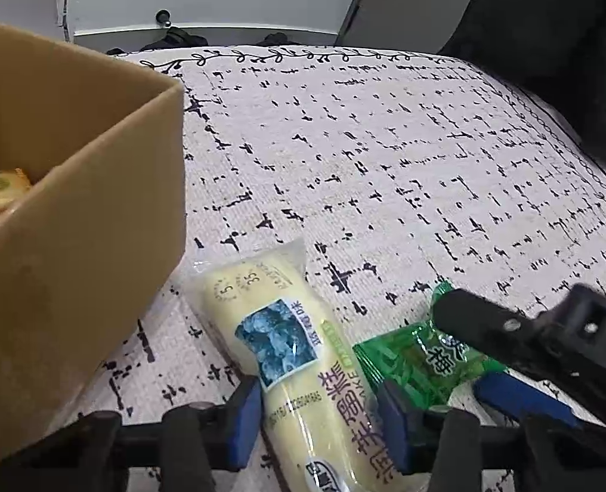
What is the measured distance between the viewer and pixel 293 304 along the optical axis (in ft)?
0.51

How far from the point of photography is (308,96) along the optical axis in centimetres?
33.4

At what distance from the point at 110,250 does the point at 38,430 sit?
0.06 m

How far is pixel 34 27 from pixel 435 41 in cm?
127.2

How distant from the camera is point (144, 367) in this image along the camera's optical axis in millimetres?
168

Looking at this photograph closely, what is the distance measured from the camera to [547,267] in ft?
0.91

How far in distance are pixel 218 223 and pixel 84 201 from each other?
4.93 inches

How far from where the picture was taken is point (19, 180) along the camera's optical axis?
17.2 cm

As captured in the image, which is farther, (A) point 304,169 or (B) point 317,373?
(A) point 304,169

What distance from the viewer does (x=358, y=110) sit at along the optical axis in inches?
13.45

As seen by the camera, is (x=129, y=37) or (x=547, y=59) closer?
(x=547, y=59)

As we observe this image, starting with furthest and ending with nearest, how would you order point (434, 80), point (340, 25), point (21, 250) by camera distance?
point (340, 25) > point (434, 80) > point (21, 250)

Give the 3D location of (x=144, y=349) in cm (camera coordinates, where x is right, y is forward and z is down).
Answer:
(-6.6, 17.3, 4.2)

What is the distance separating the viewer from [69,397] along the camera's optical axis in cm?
12.7

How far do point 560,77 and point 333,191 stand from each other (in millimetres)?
367

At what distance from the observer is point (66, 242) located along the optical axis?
0.10 m

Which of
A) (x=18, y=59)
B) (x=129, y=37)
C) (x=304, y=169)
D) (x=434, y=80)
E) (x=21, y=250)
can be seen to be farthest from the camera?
(x=129, y=37)

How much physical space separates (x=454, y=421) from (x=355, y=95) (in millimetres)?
313

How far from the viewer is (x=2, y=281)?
0.08 m

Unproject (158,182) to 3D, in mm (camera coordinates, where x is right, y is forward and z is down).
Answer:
(-45, 133, -20)

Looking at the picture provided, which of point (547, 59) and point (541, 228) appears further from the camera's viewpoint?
point (547, 59)

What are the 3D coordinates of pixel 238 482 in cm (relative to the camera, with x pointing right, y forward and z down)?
(-2.4, 14.4, 8.6)

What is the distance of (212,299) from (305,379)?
0.159 ft
